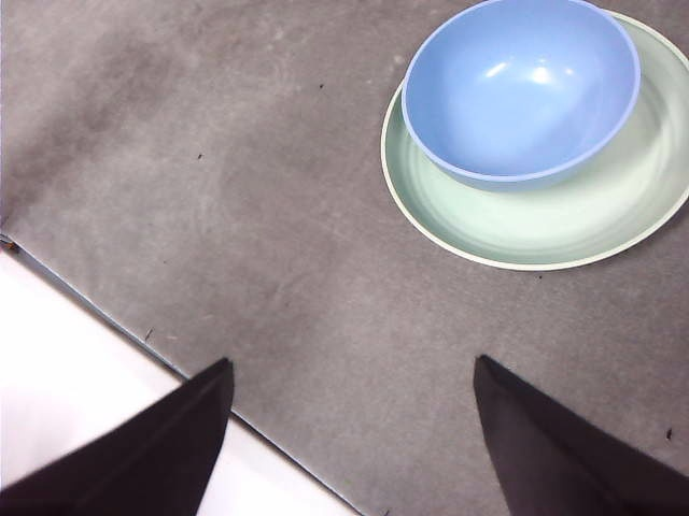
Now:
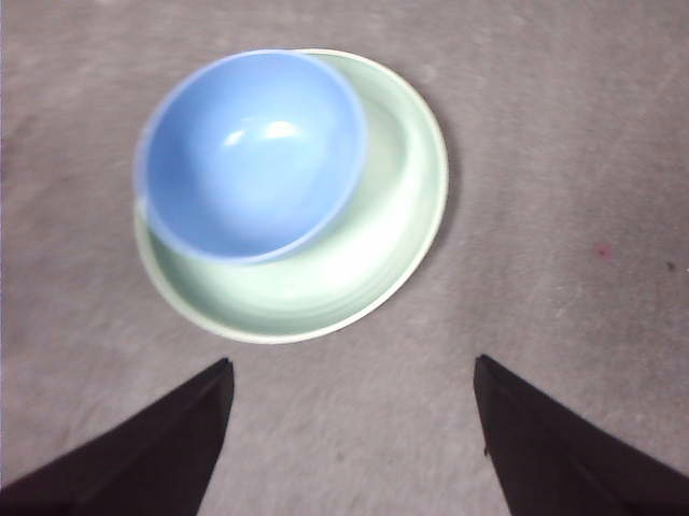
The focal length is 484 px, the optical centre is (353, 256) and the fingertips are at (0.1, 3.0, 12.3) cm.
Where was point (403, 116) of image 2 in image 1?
[668, 91]
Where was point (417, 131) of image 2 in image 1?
[679, 108]
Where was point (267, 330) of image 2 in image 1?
[471, 251]
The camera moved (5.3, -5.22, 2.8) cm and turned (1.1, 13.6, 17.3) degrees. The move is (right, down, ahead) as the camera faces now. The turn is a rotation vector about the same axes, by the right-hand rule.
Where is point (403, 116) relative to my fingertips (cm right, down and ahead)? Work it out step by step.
Match in image 1: (668, 91)
Lens distortion: small
Corrected for the turn = (668, 91) rotated by (-1.1, -13.6, -17.3) degrees = (471, 56)
Shift in x = 471 - 403 = 68 px
Pixels from centre = 471 - 353 = 118 px
Depth = (focal length × move right - pixels from centre × move ahead) / shift = (484 × 5.3 - 118 × 2.8) / 68 = (2565.2 - 330.4) / 68 = 2234.8 / 68 = 32.9 cm
Right of the camera = (x - centre x) × depth / focal length = (403 - 353) × 32.9 / 484 = 3.4 cm
Down from the camera = (y - centre y) × depth / focal length = (116 - 256) × 32.9 / 484 = -9.5 cm
From the fingertips = (right, down, depth) - fingertips = (3.4, -9.5, 32.9) - (0.1, 3.0, 12.3) = (3.3, -12.5, 20.6) cm
Is that point where the fingertips would close? no
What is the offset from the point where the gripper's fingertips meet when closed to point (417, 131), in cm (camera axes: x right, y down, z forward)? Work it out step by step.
Match in image 1: (679, 108)
Lens distortion: small
Corrected for the turn = (679, 108) rotated by (-1.1, -13.6, -17.3) degrees = (484, 69)
Shift in x = 484 - 417 = 67 px
Pixels from centre = 484 - 353 = 131 px
Depth = (focal length × move right - pixels from centre × move ahead) / shift = (484 × 5.3 - 131 × 2.8) / 67 = (2565.2 - 366.8) / 67 = 2198.4 / 67 = 32.8 cm
Right of the camera = (x - centre x) × depth / focal length = (417 - 353) × 32.8 / 484 = 4.3 cm
Down from the camera = (y - centre y) × depth / focal length = (131 - 256) × 32.8 / 484 = -8.5 cm
From the fingertips = (right, down, depth) - fingertips = (4.3, -8.5, 32.8) - (0.1, 3.0, 12.3) = (4.2, -11.5, 20.5) cm
Is that point where the fingertips would close? no
